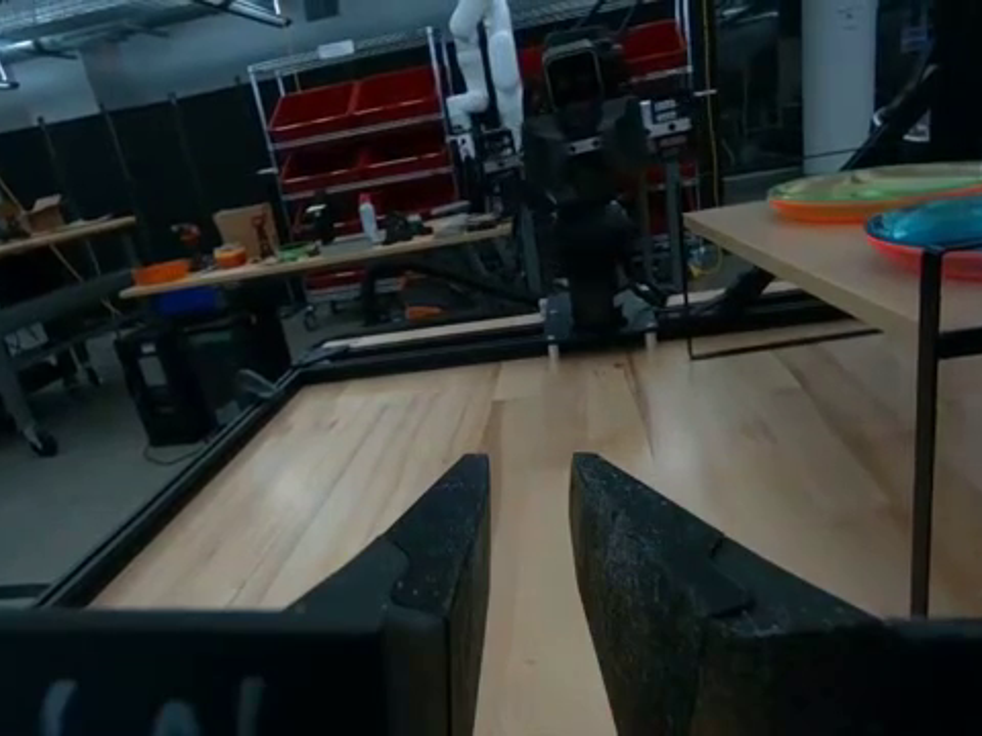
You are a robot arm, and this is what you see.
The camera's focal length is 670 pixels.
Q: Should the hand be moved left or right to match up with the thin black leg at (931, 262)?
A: Right, I think.
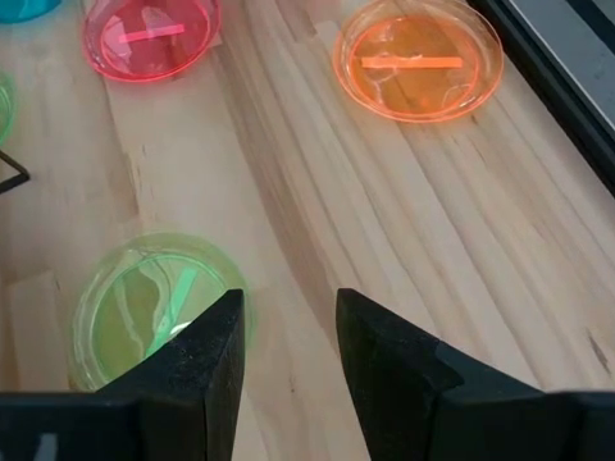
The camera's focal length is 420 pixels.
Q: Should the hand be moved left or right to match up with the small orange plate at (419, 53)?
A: Right, I think.
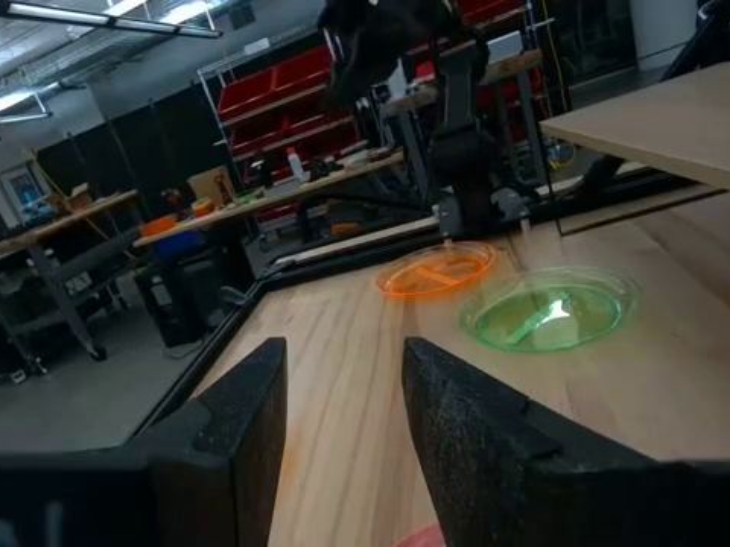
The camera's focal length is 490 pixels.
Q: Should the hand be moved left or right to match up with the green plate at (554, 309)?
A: Right, I think.
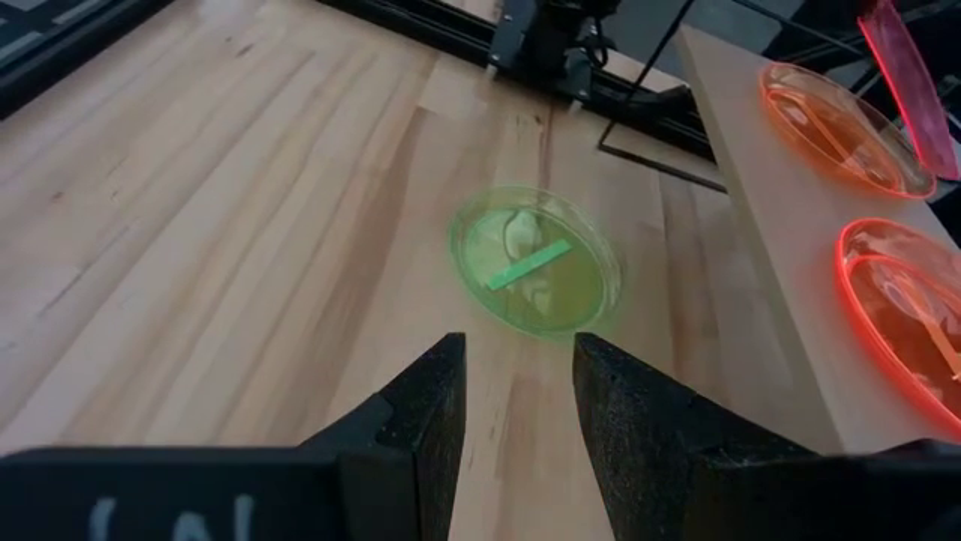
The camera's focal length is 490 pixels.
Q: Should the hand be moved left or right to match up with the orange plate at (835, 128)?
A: Right, I think.
